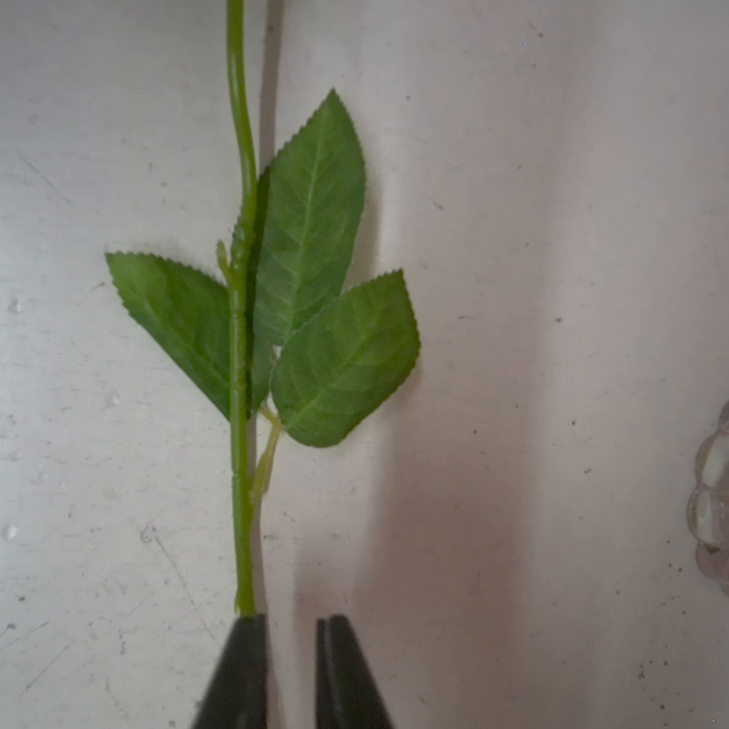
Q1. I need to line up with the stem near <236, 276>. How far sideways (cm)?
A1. Roughly 1.9 cm to the left for the stem near <236, 276>.

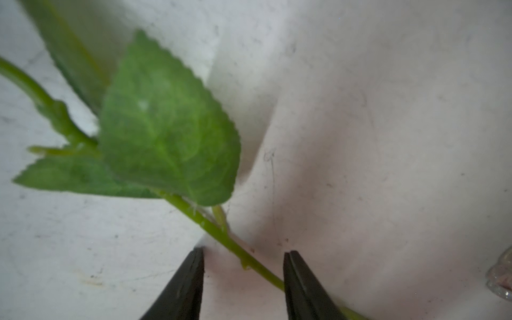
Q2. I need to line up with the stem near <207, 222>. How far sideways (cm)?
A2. Roughly 2.0 cm to the left for the stem near <207, 222>.

